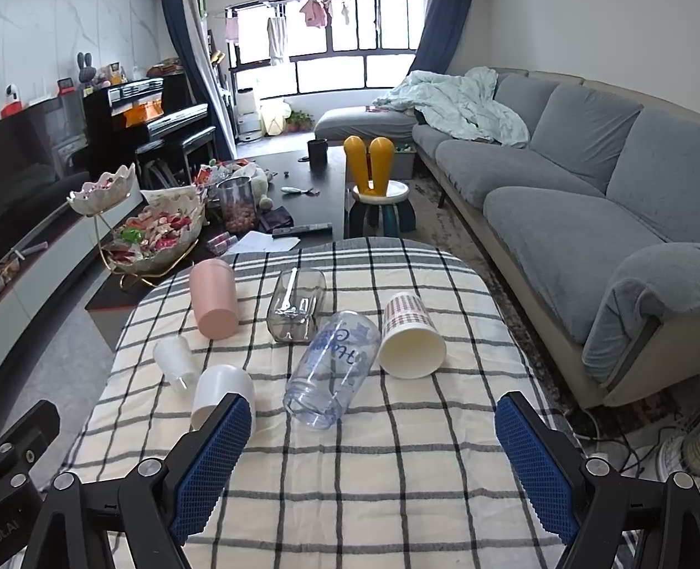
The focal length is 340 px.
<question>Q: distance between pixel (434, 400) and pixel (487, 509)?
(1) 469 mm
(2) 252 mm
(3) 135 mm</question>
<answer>(3)</answer>
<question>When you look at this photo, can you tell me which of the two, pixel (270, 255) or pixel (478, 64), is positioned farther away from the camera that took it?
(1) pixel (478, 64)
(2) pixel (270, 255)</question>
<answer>(1)</answer>
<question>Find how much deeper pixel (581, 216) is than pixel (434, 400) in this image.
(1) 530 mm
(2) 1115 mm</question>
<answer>(1)</answer>
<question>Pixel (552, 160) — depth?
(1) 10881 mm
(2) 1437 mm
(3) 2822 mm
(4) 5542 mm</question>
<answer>(2)</answer>
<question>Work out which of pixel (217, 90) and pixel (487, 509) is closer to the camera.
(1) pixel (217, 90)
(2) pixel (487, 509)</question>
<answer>(2)</answer>
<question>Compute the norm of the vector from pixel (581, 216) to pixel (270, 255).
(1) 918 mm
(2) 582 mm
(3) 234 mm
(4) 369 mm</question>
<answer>(1)</answer>
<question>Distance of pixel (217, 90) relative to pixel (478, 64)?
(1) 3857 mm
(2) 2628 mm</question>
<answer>(2)</answer>
